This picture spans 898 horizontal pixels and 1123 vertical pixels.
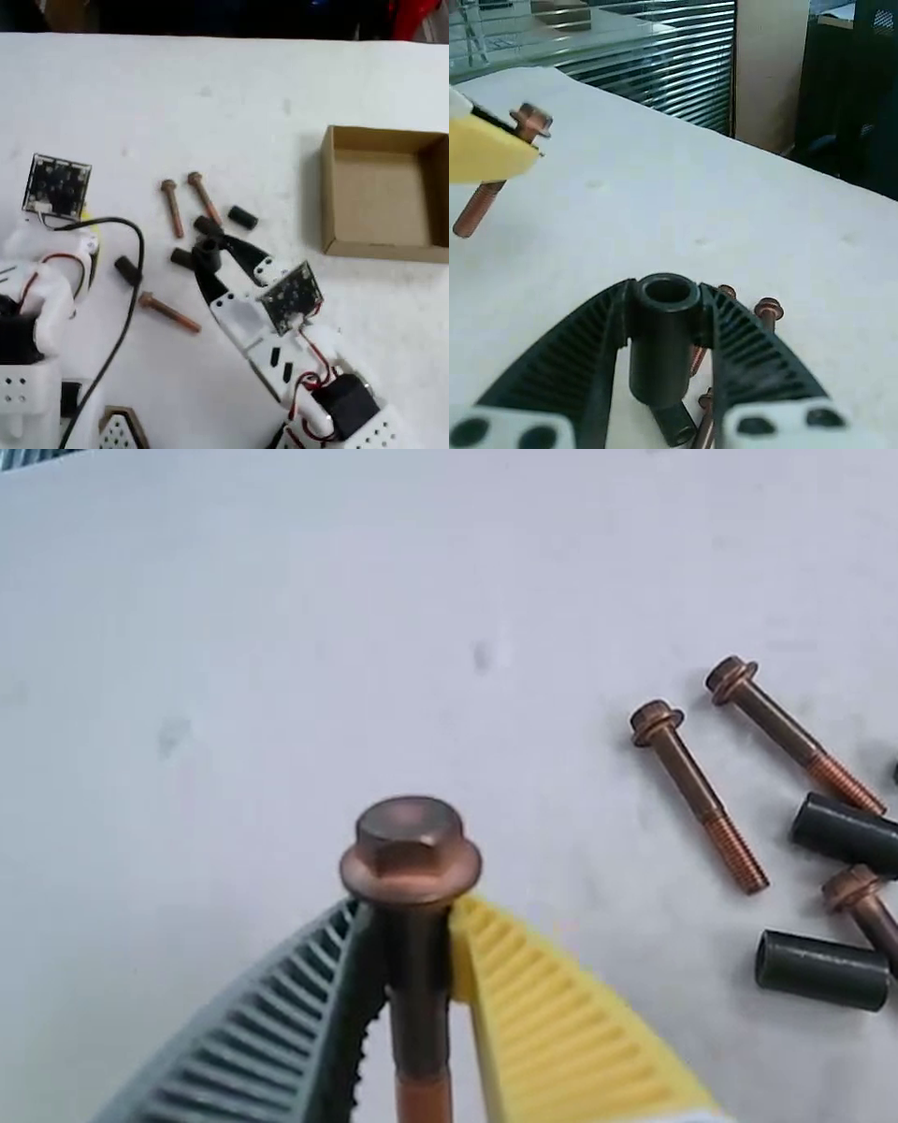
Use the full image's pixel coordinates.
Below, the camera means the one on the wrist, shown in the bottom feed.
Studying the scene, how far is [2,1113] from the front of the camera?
26.2cm

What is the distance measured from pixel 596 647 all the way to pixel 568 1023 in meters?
0.21

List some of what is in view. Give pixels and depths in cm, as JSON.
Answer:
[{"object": "copper hex-headed bolt", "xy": [411, 856], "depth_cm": 10.8}]

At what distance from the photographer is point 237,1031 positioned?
90 millimetres

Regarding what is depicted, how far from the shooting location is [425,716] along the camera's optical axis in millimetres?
292

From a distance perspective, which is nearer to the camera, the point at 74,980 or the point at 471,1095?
the point at 471,1095

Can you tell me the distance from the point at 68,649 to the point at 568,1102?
344mm

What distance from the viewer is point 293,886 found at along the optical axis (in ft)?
0.90

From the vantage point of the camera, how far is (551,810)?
10.43 inches

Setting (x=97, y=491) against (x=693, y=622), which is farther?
(x=97, y=491)

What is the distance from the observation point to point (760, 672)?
0.27m

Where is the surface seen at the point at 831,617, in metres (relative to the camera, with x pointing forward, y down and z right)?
(0.271, -0.061, 0.139)

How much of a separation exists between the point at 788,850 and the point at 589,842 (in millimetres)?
63

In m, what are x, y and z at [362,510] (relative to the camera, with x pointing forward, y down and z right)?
(0.344, -0.127, -0.040)

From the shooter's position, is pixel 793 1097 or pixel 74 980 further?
pixel 74 980

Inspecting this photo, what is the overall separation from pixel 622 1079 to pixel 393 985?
0.146 ft

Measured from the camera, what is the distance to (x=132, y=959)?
27.6 centimetres

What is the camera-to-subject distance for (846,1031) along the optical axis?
218mm
